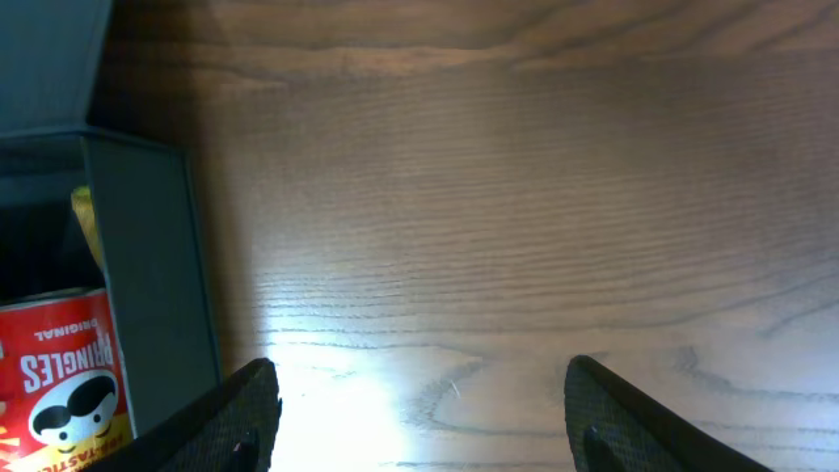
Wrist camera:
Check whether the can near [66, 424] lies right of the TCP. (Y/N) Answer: N.
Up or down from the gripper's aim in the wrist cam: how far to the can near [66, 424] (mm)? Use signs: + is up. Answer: -101
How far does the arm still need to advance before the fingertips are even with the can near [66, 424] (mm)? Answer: 78
